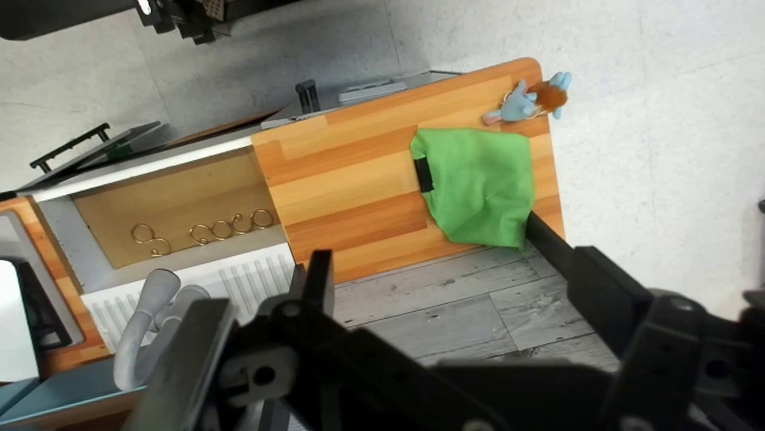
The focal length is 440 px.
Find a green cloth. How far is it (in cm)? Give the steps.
Pixel: (479, 199)
Endpoints: (467, 242), (475, 129)
Span in the image = sqrt((475 - 467)**2 + (242 - 129)**2) = 113 px
Actual span ~ 15.6 cm
Depth = focal length * actual span / span in the image = 440 * 15.6 / 113 = 60.7 cm
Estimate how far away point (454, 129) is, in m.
0.58
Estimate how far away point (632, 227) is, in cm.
134.2
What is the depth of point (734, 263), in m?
1.42
